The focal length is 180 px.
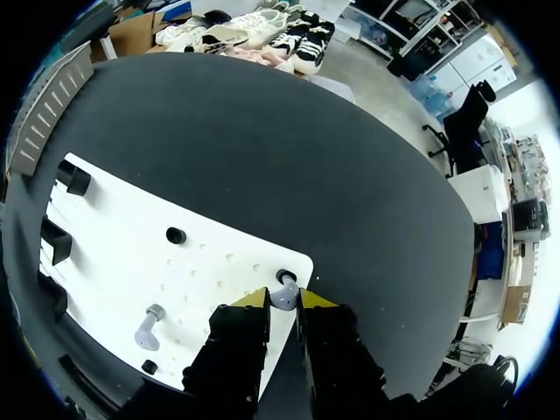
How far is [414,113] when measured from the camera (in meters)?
1.481

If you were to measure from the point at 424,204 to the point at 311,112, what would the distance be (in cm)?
18.0

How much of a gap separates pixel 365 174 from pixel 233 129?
0.432ft

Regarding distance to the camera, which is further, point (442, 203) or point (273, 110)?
point (442, 203)

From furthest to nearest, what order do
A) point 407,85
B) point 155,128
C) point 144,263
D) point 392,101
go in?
point 407,85 > point 392,101 > point 155,128 > point 144,263

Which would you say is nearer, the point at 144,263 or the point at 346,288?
the point at 144,263

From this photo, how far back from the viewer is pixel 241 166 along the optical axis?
0.457 feet

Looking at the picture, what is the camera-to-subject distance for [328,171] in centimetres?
15.7

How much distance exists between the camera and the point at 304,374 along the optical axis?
0.125m

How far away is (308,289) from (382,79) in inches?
95.62

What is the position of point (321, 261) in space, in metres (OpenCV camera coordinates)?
(0.030, 0.033, 0.144)

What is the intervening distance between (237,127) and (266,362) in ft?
0.649

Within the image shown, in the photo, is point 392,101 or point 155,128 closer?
point 155,128

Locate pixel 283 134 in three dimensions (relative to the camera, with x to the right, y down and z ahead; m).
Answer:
(-0.001, -0.076, 0.152)

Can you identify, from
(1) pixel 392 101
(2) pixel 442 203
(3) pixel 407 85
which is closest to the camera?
(2) pixel 442 203

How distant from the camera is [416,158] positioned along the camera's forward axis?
0.199m

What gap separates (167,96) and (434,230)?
0.358m

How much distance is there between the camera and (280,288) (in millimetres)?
125

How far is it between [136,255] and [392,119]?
1.918 metres

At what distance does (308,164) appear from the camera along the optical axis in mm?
153

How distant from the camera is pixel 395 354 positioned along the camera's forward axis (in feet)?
0.497

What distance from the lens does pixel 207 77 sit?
0.472 ft

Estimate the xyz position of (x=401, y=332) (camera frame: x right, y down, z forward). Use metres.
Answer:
(0.139, 0.135, 0.156)
